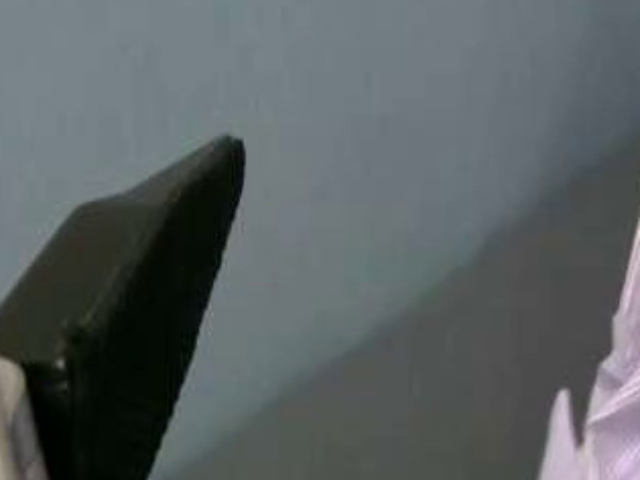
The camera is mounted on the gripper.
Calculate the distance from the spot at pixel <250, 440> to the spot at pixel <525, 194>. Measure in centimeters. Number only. 32.9
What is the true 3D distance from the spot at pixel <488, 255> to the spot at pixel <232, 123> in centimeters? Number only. 24.9
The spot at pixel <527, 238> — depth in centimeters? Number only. 62.0
